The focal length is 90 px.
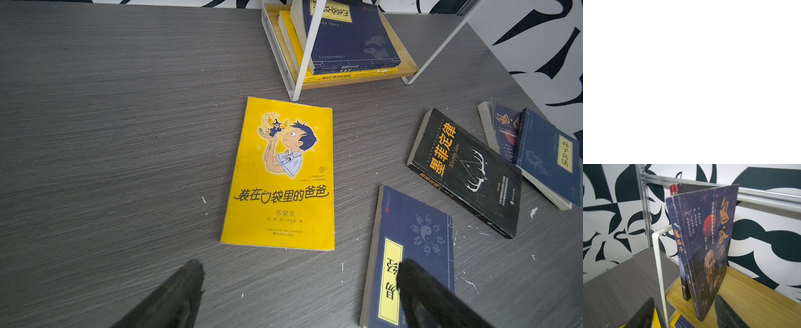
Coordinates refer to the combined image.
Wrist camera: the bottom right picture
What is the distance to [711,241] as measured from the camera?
0.170 metres

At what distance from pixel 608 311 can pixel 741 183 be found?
0.622 m

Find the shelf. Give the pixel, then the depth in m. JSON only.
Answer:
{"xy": [751, 291], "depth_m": 0.254}

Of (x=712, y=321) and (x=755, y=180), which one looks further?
(x=755, y=180)

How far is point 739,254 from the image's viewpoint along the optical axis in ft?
1.236

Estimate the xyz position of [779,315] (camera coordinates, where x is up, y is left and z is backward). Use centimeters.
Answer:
(-14.6, -19.6, -22.1)

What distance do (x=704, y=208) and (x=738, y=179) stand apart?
23.3cm

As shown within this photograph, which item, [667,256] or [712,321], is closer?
[712,321]

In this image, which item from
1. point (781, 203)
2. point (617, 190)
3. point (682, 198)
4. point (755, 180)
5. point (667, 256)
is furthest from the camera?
point (667, 256)

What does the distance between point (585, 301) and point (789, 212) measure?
0.749 metres

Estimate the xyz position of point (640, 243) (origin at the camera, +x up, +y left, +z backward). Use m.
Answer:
(0.019, 0.373, -0.642)

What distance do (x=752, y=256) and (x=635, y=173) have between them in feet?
2.117

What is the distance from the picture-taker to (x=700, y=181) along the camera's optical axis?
1.072 feet

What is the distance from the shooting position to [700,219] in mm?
133

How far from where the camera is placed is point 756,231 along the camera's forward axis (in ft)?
1.046

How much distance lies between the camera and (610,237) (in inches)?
18.39

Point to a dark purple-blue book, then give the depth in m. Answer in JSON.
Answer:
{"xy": [708, 243], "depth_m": 0.165}

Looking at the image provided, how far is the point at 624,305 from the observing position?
0.352 meters

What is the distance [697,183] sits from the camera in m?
0.324
